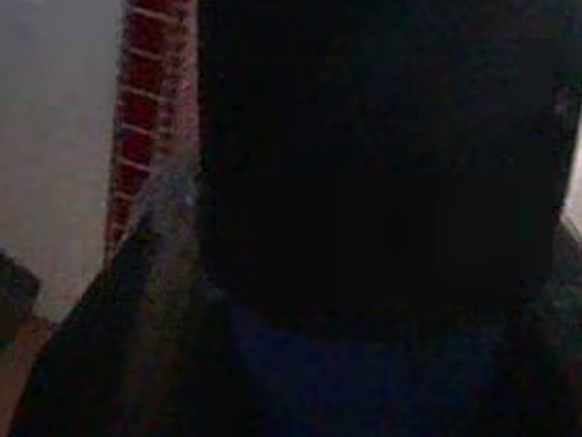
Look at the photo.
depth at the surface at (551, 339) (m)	0.066
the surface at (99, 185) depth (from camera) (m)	1.008
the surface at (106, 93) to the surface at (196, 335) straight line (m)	0.905
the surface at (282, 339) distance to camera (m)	0.063
